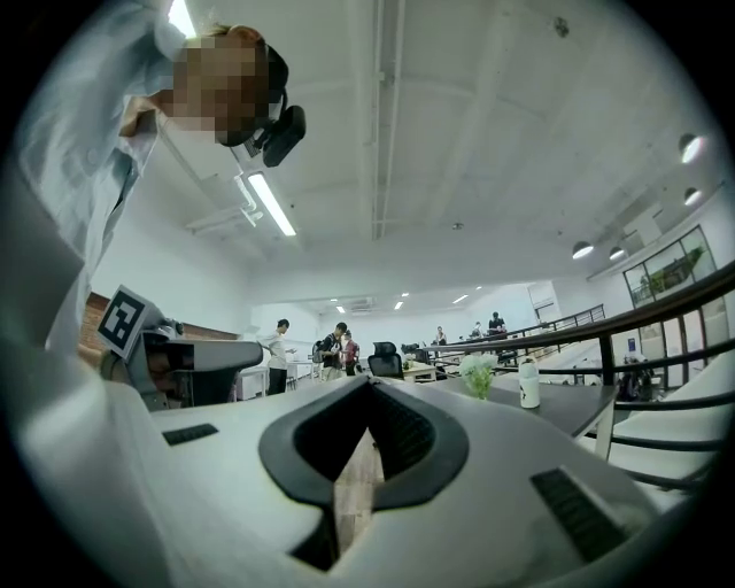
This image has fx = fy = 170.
Q: Give me the depth of the point at (289, 201). Give it in m. Number only.
A: 2.6
Q: The flowers located at (477, 369) to the point at (299, 202), how far? Give it in m. Number only.
A: 3.2
Q: Any idea how far the point at (351, 241) is from the point at (291, 340)? Give it in m. Number only.
A: 3.8
Q: What's the straight distance from the point at (472, 245) over to the point at (394, 279)? Give it in m. Number only.
A: 2.1
Q: Does the gap between the lens and the flowers located at (477, 369) exceed 1.2 m? Write 1 for yes and 0 for no.
A: 0
Q: The point at (394, 279) — depth? Give it in m. Number only.
A: 3.6
Q: Compute the depth of the point at (351, 241) in camera coordinates. Give it in m. Number only.
A: 3.8
Q: Let me know the depth of the point at (394, 183). Give it in m. Number only.
A: 2.6
